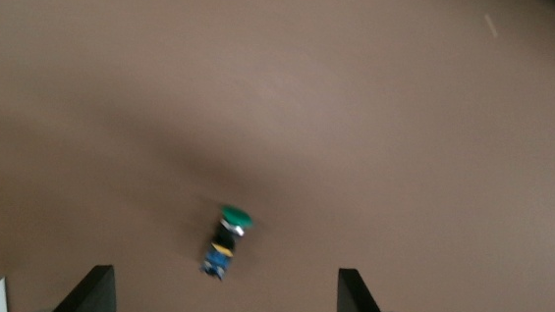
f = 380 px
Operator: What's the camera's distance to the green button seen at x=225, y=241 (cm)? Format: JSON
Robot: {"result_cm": 44.0}
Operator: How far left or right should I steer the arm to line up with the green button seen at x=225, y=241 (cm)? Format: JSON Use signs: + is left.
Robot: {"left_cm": 2.1}
